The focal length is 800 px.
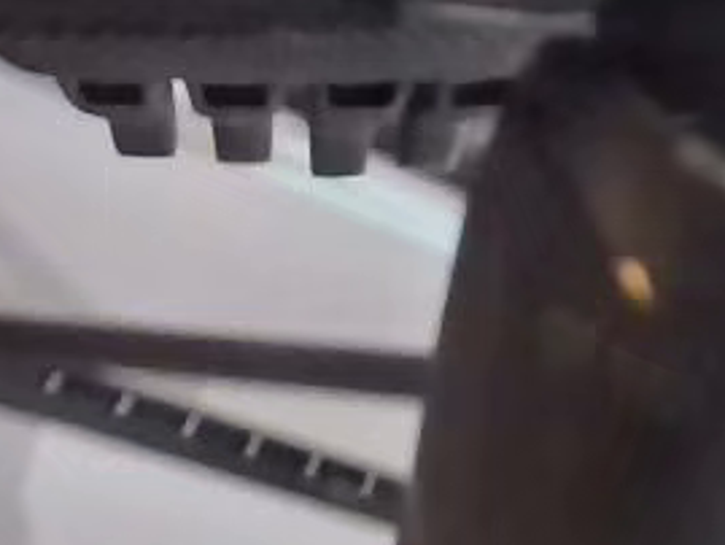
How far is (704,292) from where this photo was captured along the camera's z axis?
0.051 metres

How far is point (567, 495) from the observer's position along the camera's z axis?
0.057m

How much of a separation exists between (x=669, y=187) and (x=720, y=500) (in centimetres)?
1.9

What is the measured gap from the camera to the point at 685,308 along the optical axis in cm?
5.1

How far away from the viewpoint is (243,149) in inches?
4.35

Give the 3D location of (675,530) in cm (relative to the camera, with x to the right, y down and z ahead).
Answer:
(2.0, 1.6, 5.4)

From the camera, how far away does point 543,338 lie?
0.056m

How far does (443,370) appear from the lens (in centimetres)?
6.5

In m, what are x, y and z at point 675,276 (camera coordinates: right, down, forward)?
(0.019, 0.000, 0.051)

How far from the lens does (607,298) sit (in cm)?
5.3

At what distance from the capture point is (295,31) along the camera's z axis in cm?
6.1

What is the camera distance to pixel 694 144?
0.169 ft

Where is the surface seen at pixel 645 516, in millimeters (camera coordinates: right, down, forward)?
(18, 16, 54)
